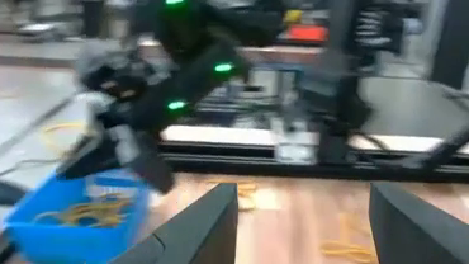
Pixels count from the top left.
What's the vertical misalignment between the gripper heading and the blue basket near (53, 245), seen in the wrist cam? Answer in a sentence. Go 0.178 m down.
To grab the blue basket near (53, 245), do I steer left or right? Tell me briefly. Confirmed: left.
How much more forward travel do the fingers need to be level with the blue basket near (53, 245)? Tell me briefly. Roughly 0.227 m.
